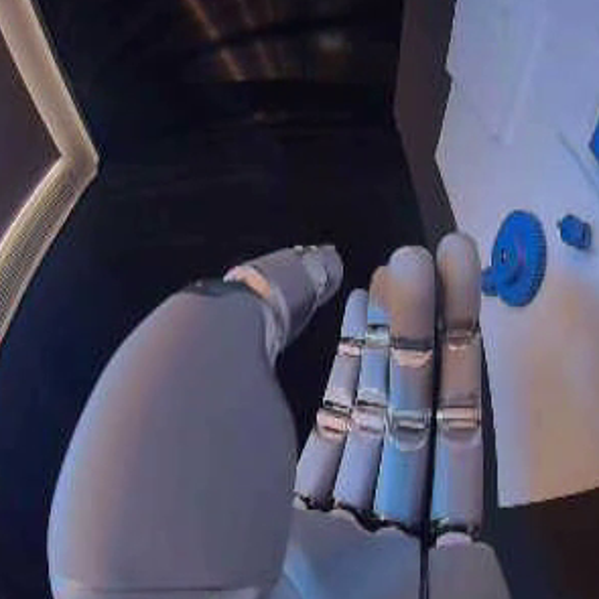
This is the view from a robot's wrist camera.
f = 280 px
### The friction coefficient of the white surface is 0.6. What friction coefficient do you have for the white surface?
0.6

### Which is nearest the camera out of the gear @ (516, 256) and the spot at pixel (486, 122)?
Pretty sure it's the gear @ (516, 256).

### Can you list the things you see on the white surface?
A blue toothed gear and smaller blue parts.

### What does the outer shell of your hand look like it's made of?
It looks like smooth, hard plastic.

### Please tell me the depth of the spot at pixel (72, 224) as seen from the camera. Use millimeters.
Its depth is about 1060 mm.

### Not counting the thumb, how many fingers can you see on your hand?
Four fingers.

### What's the range from the camera to the spot at pixel (478, 153)? Use millimeters.
I'd say 237 mm.

### Which lies at a shorter distance from the camera: the spot at pixel (84, 151) or the spot at pixel (512, 370)?
It's the spot at pixel (512, 370).

